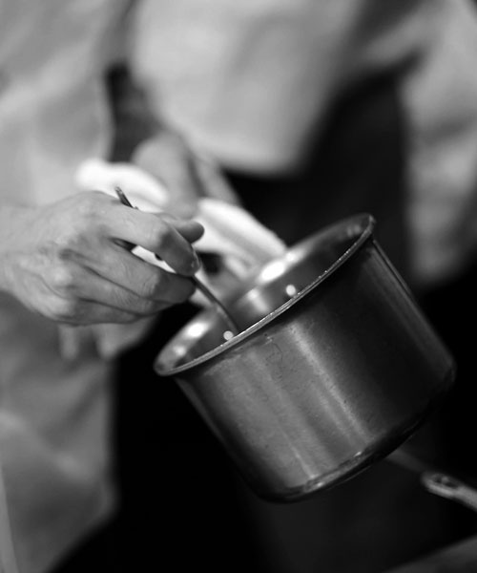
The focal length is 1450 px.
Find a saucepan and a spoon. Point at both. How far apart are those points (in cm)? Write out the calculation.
Saucepan: at (312, 365), depth ≈ 87.0 cm
Spoon: at (197, 284), depth ≈ 90.3 cm
Offset in the image plane ≈ 8.6 cm
Depth offset = 90.3 − 87.0 = 3.3 cm
Total distance = √(offset in the image plane² + depth offset²) = √(8.6² + 3.3²) = 9.2 cm
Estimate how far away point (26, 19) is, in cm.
127.6
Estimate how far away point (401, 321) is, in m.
0.90
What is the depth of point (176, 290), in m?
0.89
